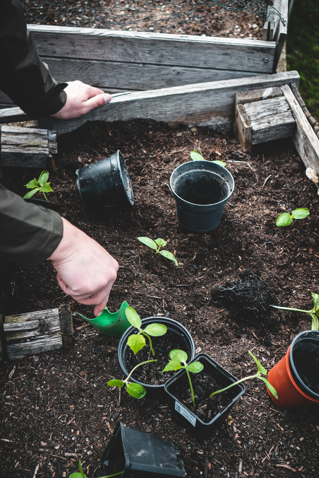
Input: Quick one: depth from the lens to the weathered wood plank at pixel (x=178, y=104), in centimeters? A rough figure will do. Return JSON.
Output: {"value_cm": 92}
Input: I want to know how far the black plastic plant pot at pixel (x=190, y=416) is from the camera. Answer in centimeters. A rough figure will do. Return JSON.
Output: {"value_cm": 51}
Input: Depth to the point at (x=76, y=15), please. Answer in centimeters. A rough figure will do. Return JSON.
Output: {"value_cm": 112}
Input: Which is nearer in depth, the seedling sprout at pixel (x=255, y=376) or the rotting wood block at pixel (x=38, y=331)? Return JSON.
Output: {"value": "seedling sprout"}
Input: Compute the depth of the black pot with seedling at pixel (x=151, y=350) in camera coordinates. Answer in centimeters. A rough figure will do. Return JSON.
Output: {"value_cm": 59}
